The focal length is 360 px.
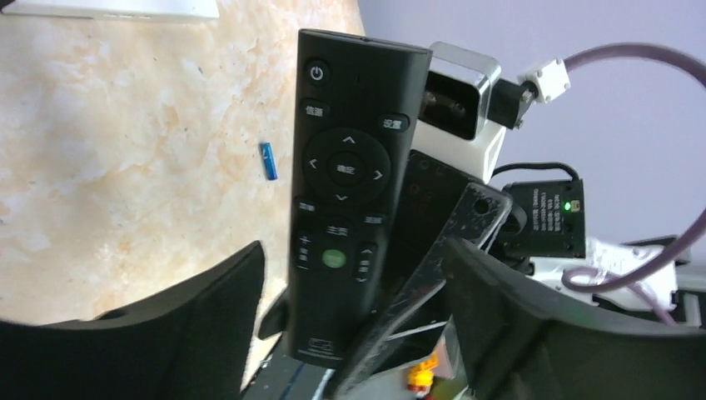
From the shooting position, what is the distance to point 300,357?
17.1cm

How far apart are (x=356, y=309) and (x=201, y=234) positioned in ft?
0.771

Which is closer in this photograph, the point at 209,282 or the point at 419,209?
the point at 209,282

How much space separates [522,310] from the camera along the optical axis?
8.0 centimetres

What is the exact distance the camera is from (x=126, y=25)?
10.84 inches

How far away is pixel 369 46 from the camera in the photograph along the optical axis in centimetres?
10.2

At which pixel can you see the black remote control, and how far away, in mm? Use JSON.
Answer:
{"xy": [345, 192], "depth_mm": 127}

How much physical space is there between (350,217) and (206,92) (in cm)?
27.5

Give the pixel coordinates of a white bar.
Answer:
[108, 8]

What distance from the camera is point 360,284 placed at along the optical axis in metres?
0.149

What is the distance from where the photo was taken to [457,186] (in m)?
0.193

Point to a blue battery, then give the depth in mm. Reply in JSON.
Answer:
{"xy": [267, 160], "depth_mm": 409}

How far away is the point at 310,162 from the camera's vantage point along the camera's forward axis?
12.2cm

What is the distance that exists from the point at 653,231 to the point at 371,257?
782mm

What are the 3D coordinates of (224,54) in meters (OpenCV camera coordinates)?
(-0.136, -0.146, 0.360)

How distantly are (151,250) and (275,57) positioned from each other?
0.853ft

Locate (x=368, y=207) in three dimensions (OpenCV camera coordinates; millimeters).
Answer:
(3, 3, 130)

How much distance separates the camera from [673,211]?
0.650 m

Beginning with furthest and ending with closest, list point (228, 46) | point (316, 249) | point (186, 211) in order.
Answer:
point (228, 46) > point (186, 211) > point (316, 249)

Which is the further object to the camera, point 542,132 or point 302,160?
point 542,132
